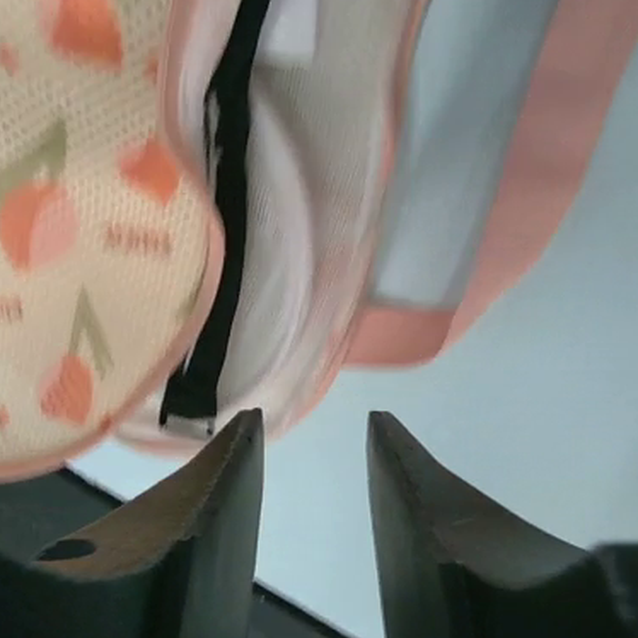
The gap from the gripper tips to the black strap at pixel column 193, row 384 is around 73 millimeters.
